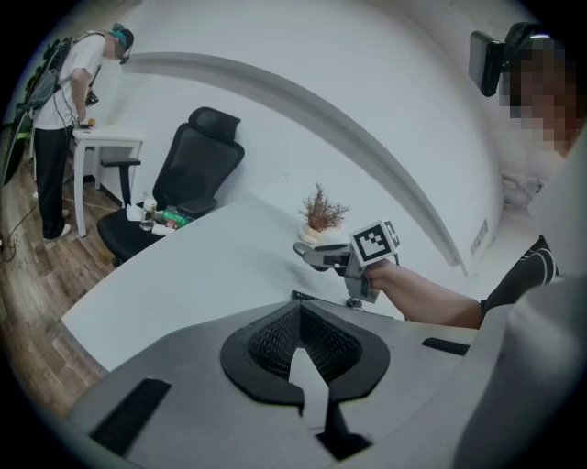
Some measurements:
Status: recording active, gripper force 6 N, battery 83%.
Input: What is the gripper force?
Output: 6 N
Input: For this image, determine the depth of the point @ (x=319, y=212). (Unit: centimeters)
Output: 63.0
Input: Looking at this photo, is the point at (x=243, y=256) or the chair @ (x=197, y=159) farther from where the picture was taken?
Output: chair @ (x=197, y=159)
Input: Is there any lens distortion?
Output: Yes, the wide-angle view bends straight lines and has dark corners.
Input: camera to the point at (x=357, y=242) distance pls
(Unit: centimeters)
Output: 23.1
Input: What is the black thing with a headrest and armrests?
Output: It is an office chair.
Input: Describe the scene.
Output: A person at the right holds a gripper with a black-and-white square marker over a white table, near a reddish-brown branching plant-like object in a pale base. A black office chair with assorted items on its seat stands beyond the table. In the background at the left, another person in a white shirt and dark trousers leans over a small white table.
